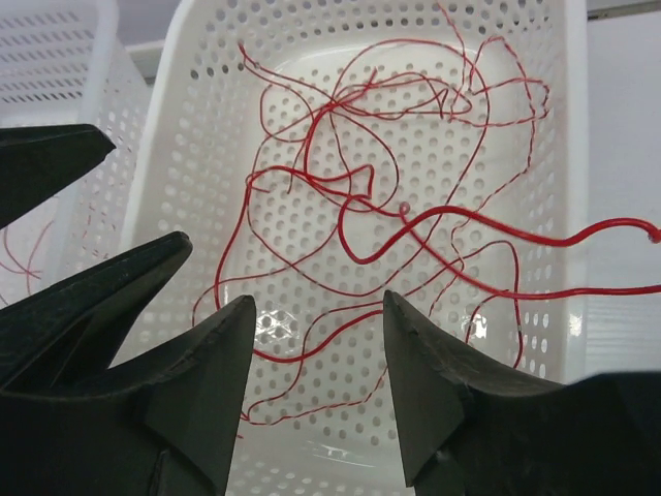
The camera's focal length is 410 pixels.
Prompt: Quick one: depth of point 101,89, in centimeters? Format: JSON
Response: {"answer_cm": 24.5}

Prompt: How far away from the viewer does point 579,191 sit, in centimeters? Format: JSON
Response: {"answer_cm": 17.8}

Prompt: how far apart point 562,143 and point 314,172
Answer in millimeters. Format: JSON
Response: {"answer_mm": 166}

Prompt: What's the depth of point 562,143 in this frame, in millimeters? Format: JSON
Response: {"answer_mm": 190}

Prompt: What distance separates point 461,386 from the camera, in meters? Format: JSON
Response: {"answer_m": 0.066}

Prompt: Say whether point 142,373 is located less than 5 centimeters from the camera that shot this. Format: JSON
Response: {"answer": false}

